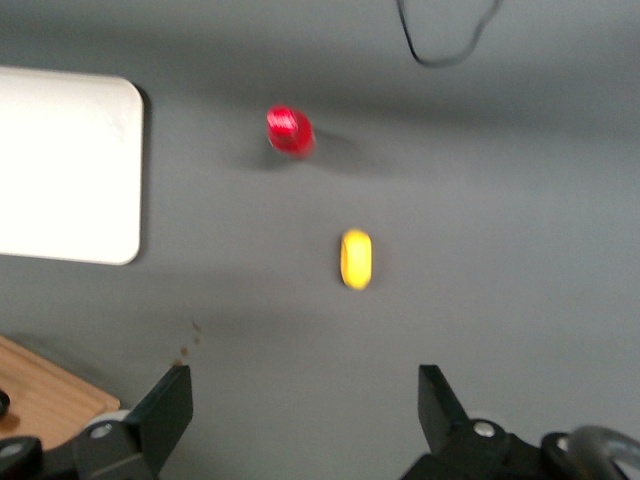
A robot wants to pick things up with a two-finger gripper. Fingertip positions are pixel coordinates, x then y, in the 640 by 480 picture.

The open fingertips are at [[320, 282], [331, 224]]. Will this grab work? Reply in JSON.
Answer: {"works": false, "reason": "misses"}

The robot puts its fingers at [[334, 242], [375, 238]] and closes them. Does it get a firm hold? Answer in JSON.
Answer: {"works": true}

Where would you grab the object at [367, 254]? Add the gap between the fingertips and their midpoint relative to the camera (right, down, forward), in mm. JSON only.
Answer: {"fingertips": [[334, 258], [376, 257]], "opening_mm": 61, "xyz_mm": [45, 26, 568]}

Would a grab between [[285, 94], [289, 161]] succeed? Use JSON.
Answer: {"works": true}

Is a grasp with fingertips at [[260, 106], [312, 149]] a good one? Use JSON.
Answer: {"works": true}

